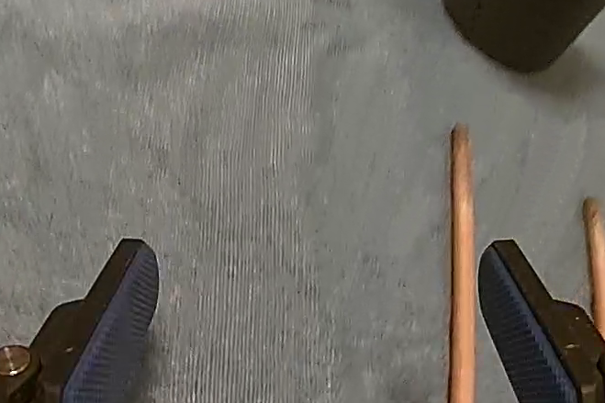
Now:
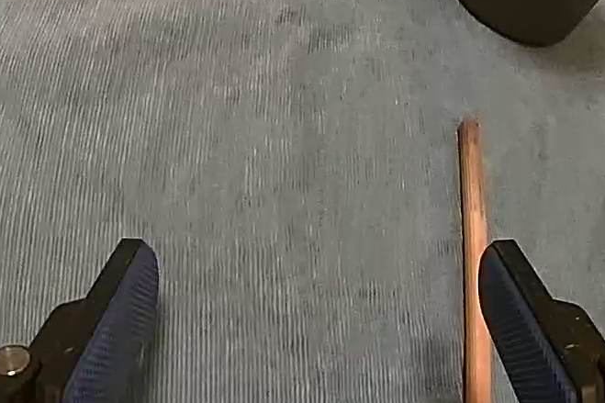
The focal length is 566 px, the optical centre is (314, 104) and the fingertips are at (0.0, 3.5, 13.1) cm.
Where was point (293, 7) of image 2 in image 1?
[315, 18]
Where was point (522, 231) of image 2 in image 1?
[503, 229]
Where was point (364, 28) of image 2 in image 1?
[374, 41]
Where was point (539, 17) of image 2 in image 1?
[525, 46]
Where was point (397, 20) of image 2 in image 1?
[402, 38]
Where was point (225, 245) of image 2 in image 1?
[251, 212]
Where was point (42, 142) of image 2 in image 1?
[98, 105]
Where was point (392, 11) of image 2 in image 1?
[399, 30]
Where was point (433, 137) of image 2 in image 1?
[429, 139]
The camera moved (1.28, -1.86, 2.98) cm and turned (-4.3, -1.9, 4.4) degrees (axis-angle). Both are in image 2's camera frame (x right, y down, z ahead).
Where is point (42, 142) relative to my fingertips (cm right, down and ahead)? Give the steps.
In image 1: (98, 105)
Lens distortion: too large to triangulate
Depth by eye ≈ 15.1 cm
Right of the camera ≈ -7.9 cm
Down from the camera ≈ 1.1 cm
From the fingertips = (right, down, depth) − fingertips = (-7.9, 1.1, 15.1) − (0.0, 3.5, 13.1) = (-7.9, -2.4, 2.0) cm
Between the fingers? no
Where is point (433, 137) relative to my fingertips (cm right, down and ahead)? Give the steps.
In image 1: (429, 139)
Lens distortion: small
With the camera's turn undone = (429, 139) rotated by (4.3, 1.9, -4.4) degrees = (449, 87)
Parallax in y = 87 − 137 = -50 px
Pixels from centre = 87 − 104 = -17 px
Depth = (focal length × move down − pixels from centre × move ahead) / parallax = (566 × (-1.86) − (-17) × 2.98) / (-50) = (-1052.76 − (-50.66)) / (-50) = -1002.1 / (-50) = 20.0 cm
Right of the camera = (x − centre x) × depth / focal length = (433 − 314) × 20.0 / 566 = 4.2 cm
Down from the camera = (y − centre y) × depth / focal length = (137 − 104) × 20.0 / 566 = 1.2 cm
From the fingertips = (right, down, depth) − fingertips = (4.2, 1.2, 20.0) − (0.0, 3.5, 13.1) = (4.2, -2.3, 6.9) cm
Between the fingers? no
